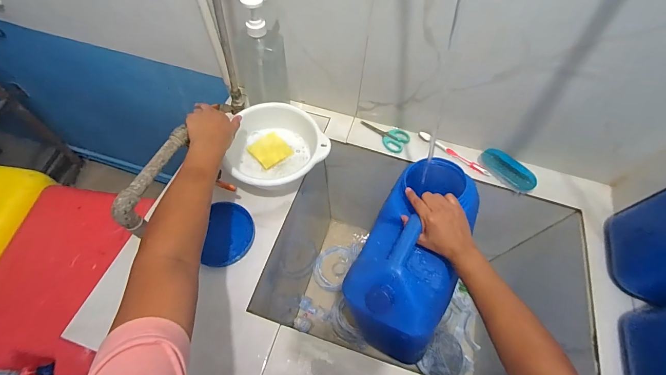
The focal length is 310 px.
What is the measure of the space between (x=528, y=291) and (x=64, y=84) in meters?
1.936

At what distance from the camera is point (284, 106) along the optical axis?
650 mm

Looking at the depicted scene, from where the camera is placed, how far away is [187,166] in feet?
1.492

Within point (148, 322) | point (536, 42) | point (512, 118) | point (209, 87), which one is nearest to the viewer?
point (148, 322)

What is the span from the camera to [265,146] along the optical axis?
672 mm

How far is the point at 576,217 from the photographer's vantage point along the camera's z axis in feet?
2.205

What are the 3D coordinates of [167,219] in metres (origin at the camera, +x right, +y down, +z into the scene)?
(-0.204, 0.039, 0.374)

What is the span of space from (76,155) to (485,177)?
76.81 inches

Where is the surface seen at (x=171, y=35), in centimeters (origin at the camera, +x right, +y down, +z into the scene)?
(-40.6, -38.2, 76.0)

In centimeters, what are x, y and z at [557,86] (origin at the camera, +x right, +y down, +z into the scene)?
(40.0, -18.1, 54.7)

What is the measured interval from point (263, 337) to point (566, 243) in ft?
2.182

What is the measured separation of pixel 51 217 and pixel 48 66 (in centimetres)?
92.0

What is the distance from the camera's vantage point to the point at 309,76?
0.710 metres

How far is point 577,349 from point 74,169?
7.162ft

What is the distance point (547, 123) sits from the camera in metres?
0.621

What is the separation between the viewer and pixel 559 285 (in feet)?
2.259

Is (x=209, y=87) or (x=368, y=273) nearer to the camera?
(x=368, y=273)

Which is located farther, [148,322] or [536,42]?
[536,42]

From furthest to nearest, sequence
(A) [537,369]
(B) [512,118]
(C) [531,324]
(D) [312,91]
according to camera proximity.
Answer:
(D) [312,91]
(B) [512,118]
(C) [531,324]
(A) [537,369]

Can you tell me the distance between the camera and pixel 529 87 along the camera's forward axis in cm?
55.9

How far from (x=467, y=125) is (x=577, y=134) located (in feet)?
0.707

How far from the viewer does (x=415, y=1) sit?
1.648ft

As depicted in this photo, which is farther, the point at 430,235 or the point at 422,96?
the point at 422,96
